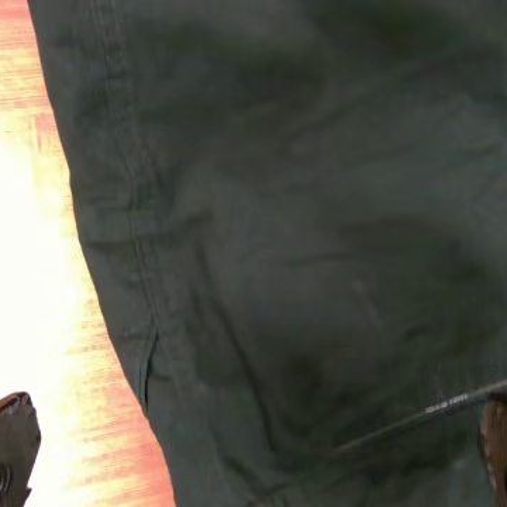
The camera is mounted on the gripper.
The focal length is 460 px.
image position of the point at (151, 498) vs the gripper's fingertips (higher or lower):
lower
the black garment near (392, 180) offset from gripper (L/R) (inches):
right: 2.8
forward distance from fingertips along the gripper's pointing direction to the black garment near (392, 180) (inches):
6.8
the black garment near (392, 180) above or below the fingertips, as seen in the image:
above
